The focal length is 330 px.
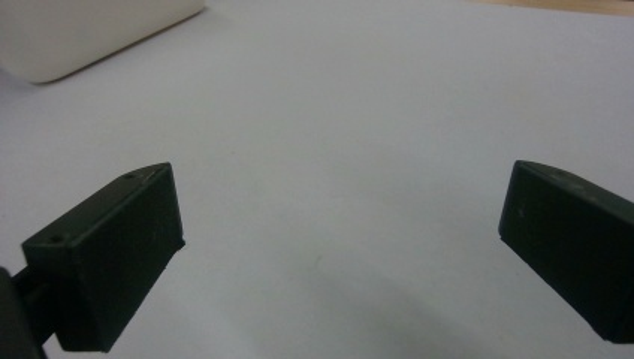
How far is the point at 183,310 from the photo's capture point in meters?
0.14

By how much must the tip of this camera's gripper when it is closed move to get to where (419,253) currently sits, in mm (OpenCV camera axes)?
(38, 27, 36)

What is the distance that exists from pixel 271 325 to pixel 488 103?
0.19 meters

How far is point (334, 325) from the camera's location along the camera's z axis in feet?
0.43

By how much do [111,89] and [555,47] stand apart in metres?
0.39

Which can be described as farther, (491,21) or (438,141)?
(491,21)

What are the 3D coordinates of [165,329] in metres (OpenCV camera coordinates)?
(-0.066, 0.065, 0.140)

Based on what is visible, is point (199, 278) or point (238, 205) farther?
point (238, 205)

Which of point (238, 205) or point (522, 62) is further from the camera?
point (522, 62)

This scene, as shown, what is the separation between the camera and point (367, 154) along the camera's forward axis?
7.86 inches

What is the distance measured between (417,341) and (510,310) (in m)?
0.04

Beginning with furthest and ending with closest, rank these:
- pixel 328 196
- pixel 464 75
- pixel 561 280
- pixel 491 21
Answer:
pixel 491 21
pixel 464 75
pixel 328 196
pixel 561 280

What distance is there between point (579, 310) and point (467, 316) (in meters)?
0.06

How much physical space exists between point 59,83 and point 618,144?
474 millimetres

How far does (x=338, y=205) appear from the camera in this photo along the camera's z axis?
175mm

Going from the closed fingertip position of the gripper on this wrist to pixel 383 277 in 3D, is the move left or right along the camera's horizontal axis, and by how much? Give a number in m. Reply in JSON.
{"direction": "right", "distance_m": 0.021}

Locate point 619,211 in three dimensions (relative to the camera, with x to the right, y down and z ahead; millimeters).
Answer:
(60, 6, 64)

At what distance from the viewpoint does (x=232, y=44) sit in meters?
0.35

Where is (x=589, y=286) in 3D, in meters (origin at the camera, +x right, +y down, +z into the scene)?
(0.057, 0.022, 0.067)

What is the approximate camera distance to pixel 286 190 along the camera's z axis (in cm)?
18.7

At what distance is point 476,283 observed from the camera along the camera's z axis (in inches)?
5.32

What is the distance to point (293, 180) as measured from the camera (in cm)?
19.3

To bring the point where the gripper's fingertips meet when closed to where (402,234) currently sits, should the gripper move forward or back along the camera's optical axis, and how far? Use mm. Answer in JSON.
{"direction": "forward", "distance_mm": 44}

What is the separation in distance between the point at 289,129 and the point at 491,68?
0.537ft

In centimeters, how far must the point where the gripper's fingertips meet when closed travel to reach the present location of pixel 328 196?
6.8

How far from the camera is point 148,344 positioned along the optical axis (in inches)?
5.38

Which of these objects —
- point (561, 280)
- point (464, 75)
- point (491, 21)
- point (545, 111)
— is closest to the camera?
point (561, 280)
